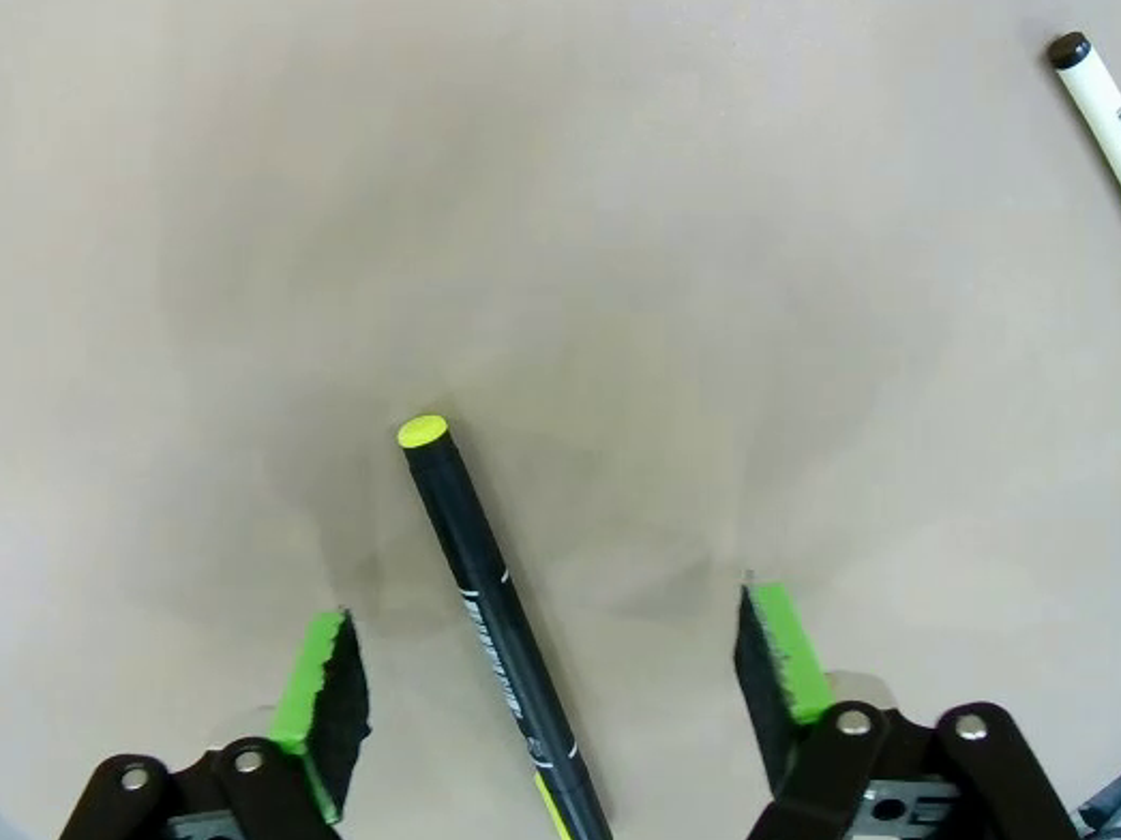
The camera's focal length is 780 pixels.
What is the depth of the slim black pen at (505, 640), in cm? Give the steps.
True size ≈ 1.0 cm
Endpoints: (484, 649), (532, 630)
Size in pixels = √((532 − 484)² + (649 − 630)²) = 52 px
Depth = focal length × true size / size in pixels = 780 × 1.0 / 52 = 15.0 cm
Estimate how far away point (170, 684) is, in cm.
17.1
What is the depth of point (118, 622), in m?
0.16
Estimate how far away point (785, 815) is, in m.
0.08
